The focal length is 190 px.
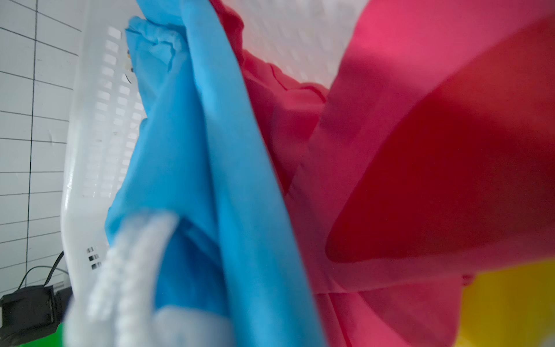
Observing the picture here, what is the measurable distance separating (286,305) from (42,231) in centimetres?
87.3

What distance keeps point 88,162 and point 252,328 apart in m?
0.29

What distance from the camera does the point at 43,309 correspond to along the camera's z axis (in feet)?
1.15

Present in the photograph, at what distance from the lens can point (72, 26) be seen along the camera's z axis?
467 millimetres

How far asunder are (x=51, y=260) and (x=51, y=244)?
0.06 metres

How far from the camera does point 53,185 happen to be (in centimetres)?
55.0

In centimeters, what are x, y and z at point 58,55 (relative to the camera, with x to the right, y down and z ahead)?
(-51.4, -26.7, 46.8)

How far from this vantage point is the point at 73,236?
0.26 metres

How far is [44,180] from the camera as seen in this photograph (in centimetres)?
53.2

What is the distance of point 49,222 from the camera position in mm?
579

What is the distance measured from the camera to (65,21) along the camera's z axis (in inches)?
17.96

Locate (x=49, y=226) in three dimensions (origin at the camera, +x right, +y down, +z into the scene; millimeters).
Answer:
(-667, 147, 583)

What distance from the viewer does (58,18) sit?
447 millimetres

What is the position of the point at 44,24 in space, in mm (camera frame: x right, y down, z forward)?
(-511, -313, 436)

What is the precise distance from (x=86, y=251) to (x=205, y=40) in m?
0.34

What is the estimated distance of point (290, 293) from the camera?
0.161ft
